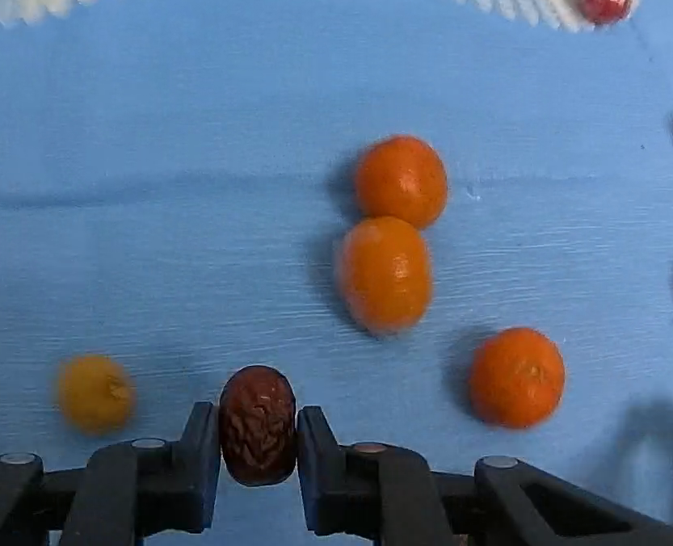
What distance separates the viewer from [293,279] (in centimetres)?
22.1

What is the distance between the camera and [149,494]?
89 millimetres

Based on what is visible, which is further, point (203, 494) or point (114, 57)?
point (114, 57)

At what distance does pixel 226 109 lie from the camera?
9.58 inches

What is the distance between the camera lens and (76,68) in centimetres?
23.7

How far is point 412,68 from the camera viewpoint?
27.3 centimetres

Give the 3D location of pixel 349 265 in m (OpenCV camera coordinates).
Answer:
(0.004, -0.003, 0.205)

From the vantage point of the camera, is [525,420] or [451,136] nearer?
[525,420]

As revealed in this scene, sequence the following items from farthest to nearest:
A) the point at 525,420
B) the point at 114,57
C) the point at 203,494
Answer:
the point at 114,57 > the point at 525,420 > the point at 203,494

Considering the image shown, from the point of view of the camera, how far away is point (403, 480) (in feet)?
0.30

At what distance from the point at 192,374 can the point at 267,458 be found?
0.262 ft

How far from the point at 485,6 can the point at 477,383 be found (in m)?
0.21

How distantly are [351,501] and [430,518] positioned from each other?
19mm

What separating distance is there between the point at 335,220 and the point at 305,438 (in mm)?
126

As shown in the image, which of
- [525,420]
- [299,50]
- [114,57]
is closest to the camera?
[525,420]

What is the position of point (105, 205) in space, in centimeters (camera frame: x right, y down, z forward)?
(-8.8, -2.6, 21.6)

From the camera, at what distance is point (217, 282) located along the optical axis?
21.4 centimetres

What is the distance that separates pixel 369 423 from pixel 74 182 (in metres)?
0.14

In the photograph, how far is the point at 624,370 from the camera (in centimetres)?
23.5

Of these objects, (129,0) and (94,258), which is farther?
(129,0)

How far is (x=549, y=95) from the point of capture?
0.29 meters

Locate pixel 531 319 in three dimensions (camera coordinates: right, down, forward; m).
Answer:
(0.079, 0.019, 0.234)

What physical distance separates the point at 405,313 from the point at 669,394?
5.35 inches
